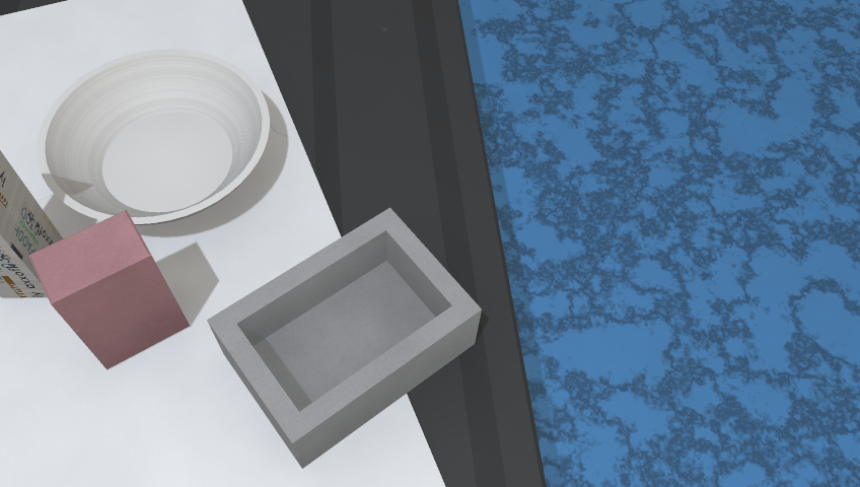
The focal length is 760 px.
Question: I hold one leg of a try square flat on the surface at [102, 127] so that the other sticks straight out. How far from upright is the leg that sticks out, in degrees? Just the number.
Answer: 47

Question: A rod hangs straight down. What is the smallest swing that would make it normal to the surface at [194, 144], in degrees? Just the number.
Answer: 0

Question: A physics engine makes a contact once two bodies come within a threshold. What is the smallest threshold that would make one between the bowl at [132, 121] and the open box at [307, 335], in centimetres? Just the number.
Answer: 4.9

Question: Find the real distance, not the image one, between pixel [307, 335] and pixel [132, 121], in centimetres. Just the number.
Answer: 14.8

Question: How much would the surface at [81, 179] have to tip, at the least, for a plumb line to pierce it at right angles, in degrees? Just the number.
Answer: 49

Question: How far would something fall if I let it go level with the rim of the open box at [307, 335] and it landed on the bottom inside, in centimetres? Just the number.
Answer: 2.4

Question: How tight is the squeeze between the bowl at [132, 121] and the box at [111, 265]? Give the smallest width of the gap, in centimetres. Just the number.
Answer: 1.6

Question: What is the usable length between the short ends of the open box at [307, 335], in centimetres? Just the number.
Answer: 6.9

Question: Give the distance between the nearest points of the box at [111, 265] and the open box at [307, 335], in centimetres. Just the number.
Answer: 2.0

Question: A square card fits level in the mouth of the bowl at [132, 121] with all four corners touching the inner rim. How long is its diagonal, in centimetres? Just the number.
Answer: 9.4

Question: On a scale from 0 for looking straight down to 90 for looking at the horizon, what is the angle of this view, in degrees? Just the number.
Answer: 32

